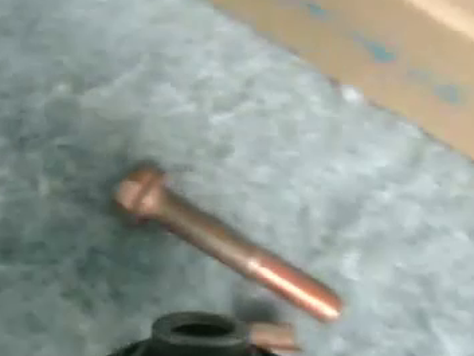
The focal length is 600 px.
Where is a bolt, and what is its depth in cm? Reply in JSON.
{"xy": [143, 195], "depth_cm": 17.4}
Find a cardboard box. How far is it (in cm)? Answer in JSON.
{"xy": [384, 4], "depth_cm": 15.7}
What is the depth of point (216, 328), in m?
0.12
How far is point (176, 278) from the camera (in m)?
0.18
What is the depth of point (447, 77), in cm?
16.7
